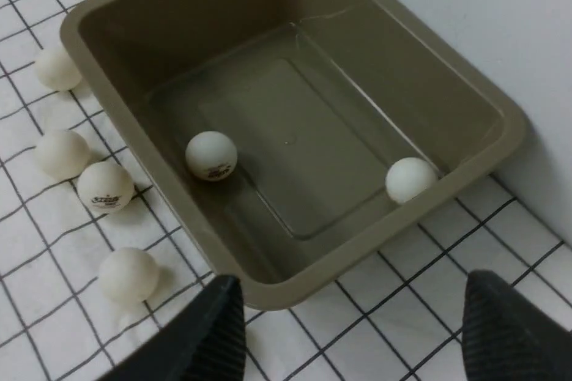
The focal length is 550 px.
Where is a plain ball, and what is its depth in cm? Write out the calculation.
Pixel: (410, 179)
Opposite edges: (386, 192), (429, 164)
Span in pixels = √((429 - 386)² + (192 - 164)²) = 51 px
Actual span ≈ 3.9 cm
Distance = focal length × actual span / span in pixels = 550 × 3.9 / 51 = 42.1 cm
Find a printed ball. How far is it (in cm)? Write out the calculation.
Pixel: (211, 155)
Opposite edges: (185, 156), (237, 156)
Span in pixels = 237 - 185 = 52 px
Actual span ≈ 4.0 cm
Distance = focal length × actual span / span in pixels = 550 × 4.0 / 52 = 42.3 cm
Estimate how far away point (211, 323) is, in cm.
9.4
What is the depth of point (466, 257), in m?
0.412
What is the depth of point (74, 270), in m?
0.424
